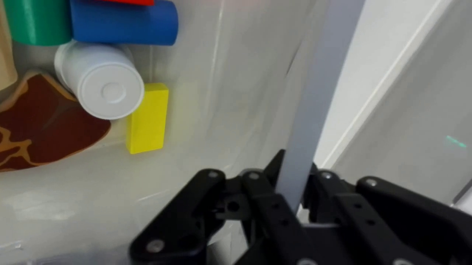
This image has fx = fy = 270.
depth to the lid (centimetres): 16.1
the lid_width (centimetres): 3.7
